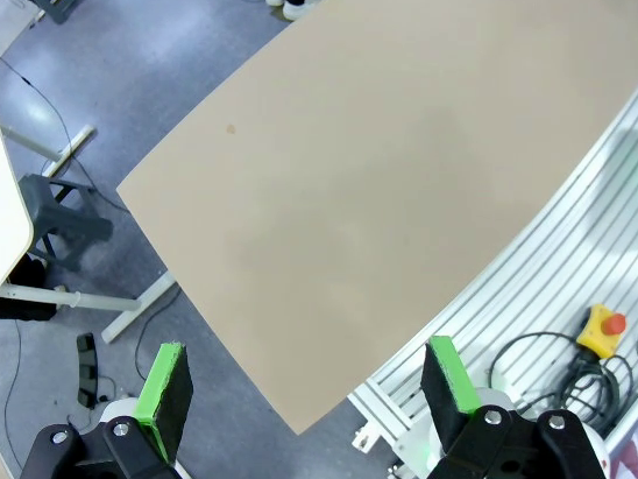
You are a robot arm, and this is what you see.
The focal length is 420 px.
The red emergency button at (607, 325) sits 61 centimetres from the camera.
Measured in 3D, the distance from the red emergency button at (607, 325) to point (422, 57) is 59 centimetres.
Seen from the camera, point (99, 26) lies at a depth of 214 centimetres.
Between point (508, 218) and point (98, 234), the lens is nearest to point (508, 218).
